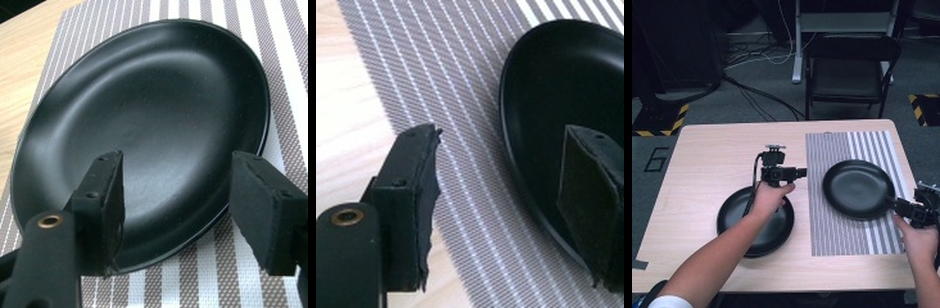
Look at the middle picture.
**What's the depth of the single black plate at pixel <621, 96> in this frame?
A. 11.9 inches B. 6.2 inches**
A

**Estimate depth: the spot at pixel <539, 99>.
A. 4.8 inches B. 2.2 inches C. 10.5 inches**
C

**distance from camera to the spot at pixel <497, 165>?
A. 19.9 inches B. 9.5 inches**
B

**Range to the spot at pixel <441, 0>?
A. 5.1 inches B. 11.2 inches C. 24.5 inches**
B

**how far between the spot at pixel <497, 165> and the single black plate at pixel <621, 96>
A. 5.3 inches B. 8.9 inches C. 15.1 inches D. 3.1 inches**
A

**Find the depth of the spot at pixel <337, 2>.
A. 4.4 inches B. 2.1 inches C. 9.5 inches**
C

**Distance of the spot at pixel <374, 77> from the lens?
A. 5.1 inches B. 9.0 inches**
B

